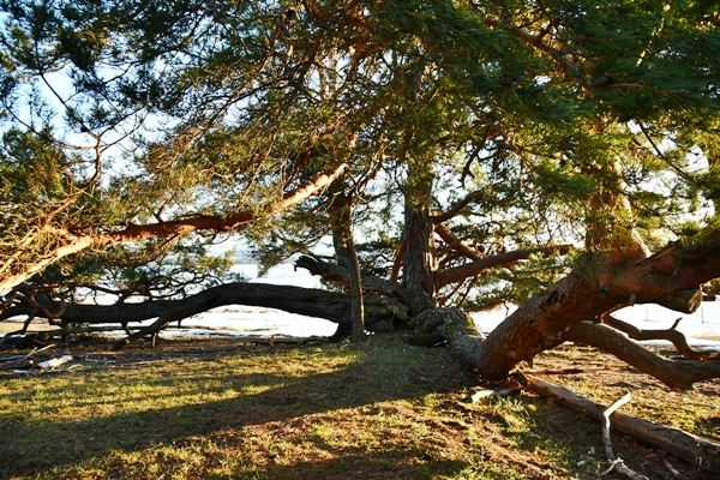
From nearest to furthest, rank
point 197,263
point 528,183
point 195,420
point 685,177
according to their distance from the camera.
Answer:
point 685,177
point 528,183
point 195,420
point 197,263

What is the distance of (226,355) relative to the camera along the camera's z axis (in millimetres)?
7562

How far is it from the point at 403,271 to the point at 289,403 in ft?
15.9

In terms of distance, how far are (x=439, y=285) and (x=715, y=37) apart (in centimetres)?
708

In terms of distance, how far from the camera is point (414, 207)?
712 cm

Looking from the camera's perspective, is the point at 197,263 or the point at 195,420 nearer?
the point at 195,420

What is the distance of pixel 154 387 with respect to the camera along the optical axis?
17.4ft

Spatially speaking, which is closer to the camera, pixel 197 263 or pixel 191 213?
pixel 191 213

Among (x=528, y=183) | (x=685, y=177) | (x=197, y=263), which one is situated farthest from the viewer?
(x=197, y=263)

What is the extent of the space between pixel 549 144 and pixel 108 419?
3.80 m

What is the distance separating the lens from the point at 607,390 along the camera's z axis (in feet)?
19.1

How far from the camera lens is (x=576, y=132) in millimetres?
2879

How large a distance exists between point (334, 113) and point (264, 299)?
5.84m

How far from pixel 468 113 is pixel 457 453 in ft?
7.43

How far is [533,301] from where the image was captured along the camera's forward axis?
489 cm

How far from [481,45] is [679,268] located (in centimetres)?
212

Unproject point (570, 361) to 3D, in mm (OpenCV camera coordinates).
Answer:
(3002, 1736, 7781)

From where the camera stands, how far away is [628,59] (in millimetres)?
2369

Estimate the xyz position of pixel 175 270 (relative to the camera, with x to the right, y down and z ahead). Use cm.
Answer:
(-321, 53, 952)

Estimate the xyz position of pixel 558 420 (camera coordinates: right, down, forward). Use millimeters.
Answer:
(1721, 1565, 4730)

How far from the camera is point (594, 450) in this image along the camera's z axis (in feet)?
13.5

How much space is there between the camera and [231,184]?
461cm

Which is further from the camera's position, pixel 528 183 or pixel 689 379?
pixel 689 379
